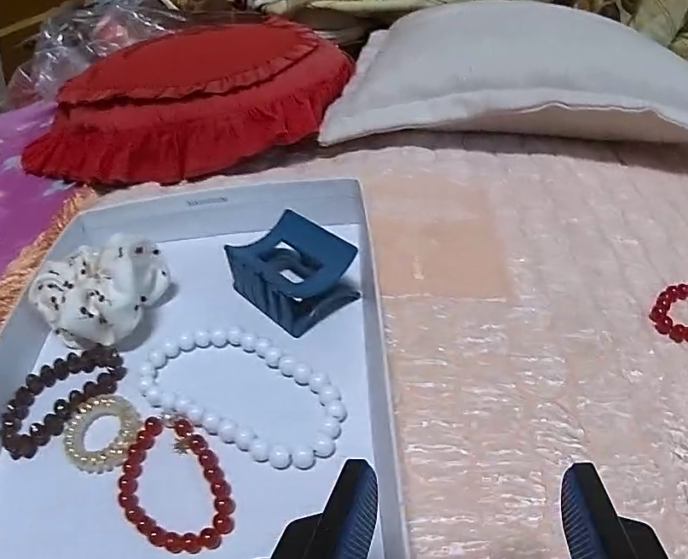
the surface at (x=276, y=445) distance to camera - 8.5 inches
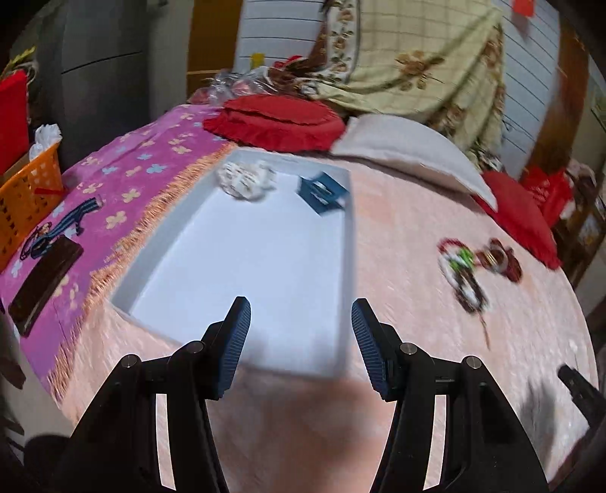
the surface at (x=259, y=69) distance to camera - 31.3 inches
